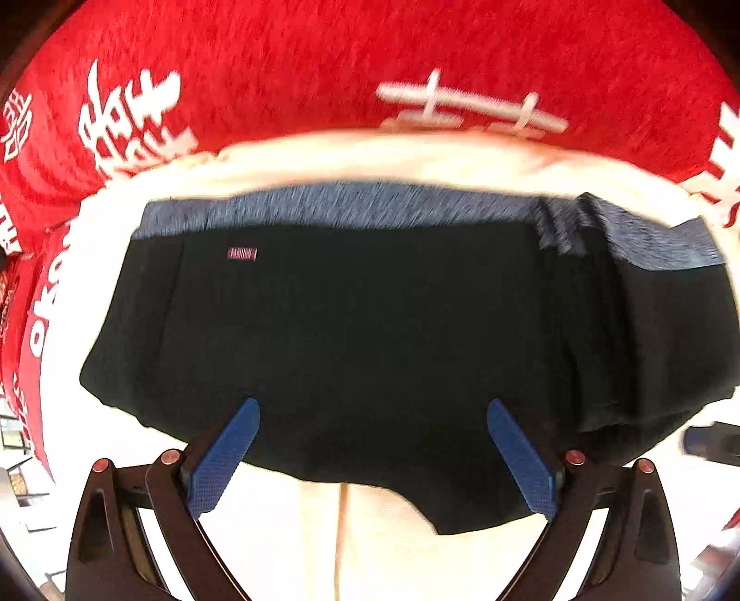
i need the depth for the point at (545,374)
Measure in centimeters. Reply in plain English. The point at (545,374) sits about 13.9 cm away.
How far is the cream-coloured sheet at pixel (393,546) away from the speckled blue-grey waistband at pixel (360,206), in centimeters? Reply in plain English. Straight line: 23.2 cm.
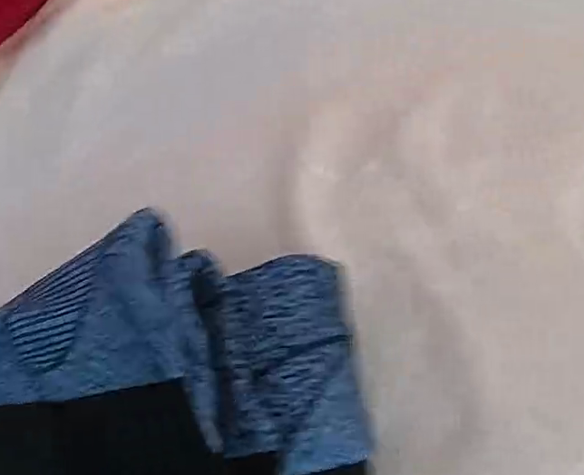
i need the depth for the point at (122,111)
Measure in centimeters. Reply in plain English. The point at (122,111) sits about 22.0 cm away.
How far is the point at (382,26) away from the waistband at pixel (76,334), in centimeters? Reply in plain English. Straight line: 13.6 cm.
